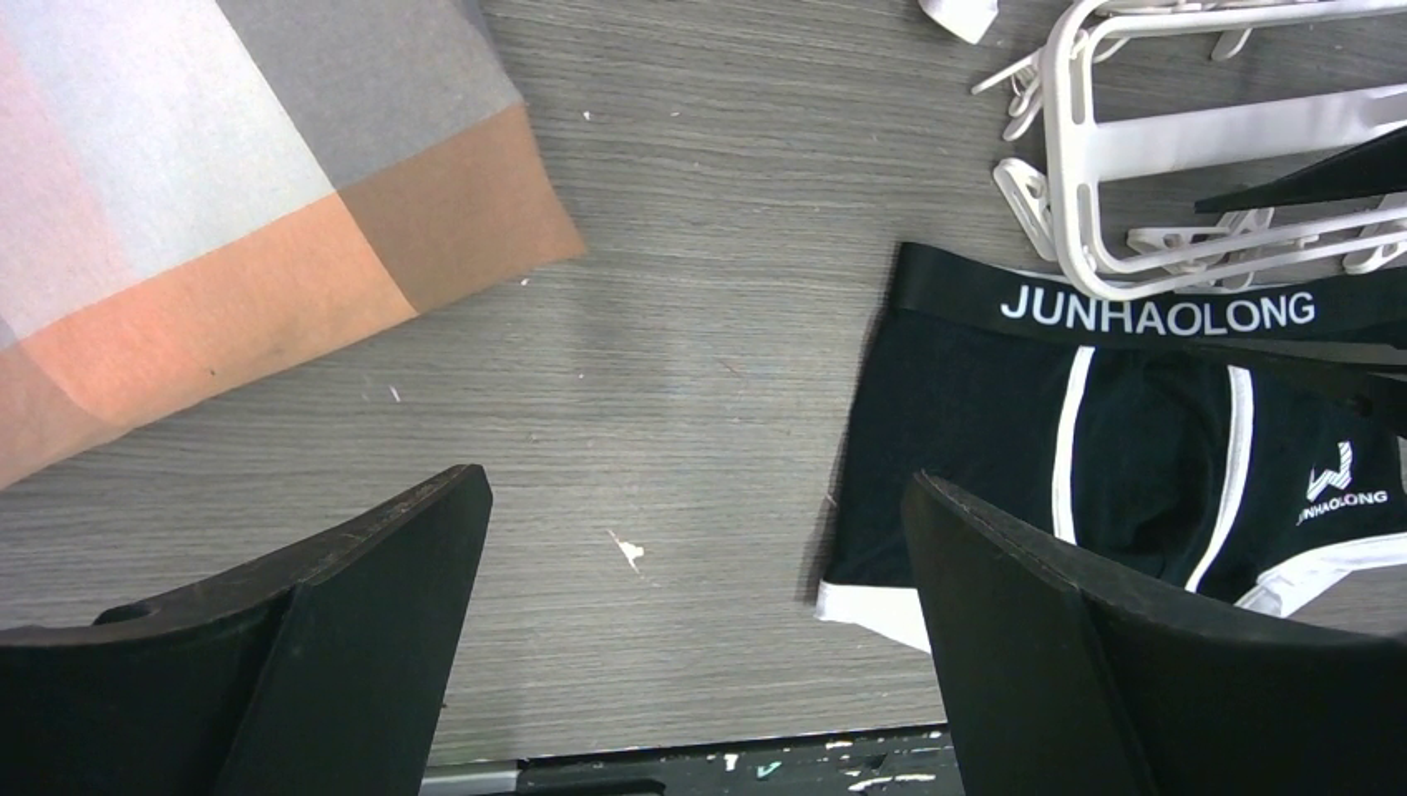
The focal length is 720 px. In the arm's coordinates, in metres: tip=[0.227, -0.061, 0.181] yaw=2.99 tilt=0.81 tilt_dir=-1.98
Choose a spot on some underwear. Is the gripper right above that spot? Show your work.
Underwear: pixel (1193, 468)
Going straight down, the gripper lands at: (597, 407)
Offset right in the picture ≈ 0.317 m
Offset up in the picture ≈ -0.042 m
Picture right, in the arm's axes = (cos(yaw), sin(yaw)) = (cos(2.99), sin(2.99)) = (-0.989, 0.151)
Picture up, in the arm's axes = (-sin(yaw), cos(yaw)) = (-0.151, -0.989)
Move = offset right · picture right + offset up · picture up = 0.317 · (-0.989, 0.151) + (-0.042) · (-0.151, -0.989) = (-0.307, 0.089) m
Goal = tip + move = (0.227, -0.061) + (-0.307, 0.089) = (-0.080, 0.028) m
Distance to move = √((-0.307)² + 0.089²) = 0.320 m
Lined up (within 0.02 m)? 0.320 ≥ 0.02, so no
